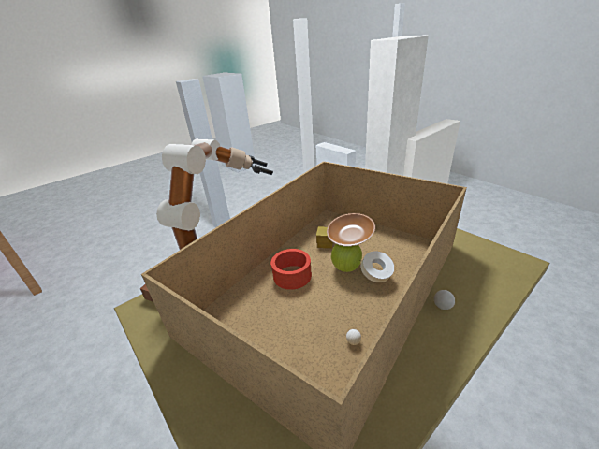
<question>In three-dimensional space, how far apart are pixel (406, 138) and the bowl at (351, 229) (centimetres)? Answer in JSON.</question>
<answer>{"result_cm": 180.5}</answer>
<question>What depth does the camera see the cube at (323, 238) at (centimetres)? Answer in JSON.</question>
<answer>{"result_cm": 82.4}</answer>
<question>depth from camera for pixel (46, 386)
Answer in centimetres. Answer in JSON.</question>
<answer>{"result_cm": 158.0}</answer>
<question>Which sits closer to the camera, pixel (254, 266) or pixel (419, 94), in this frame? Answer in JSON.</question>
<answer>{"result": "pixel (254, 266)"}</answer>
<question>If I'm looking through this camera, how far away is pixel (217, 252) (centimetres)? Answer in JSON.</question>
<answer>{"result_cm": 66.8}</answer>
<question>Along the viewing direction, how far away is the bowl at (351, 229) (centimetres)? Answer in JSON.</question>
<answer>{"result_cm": 74.9}</answer>
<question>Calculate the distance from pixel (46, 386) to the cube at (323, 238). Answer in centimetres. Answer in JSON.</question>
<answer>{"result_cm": 175.4}</answer>
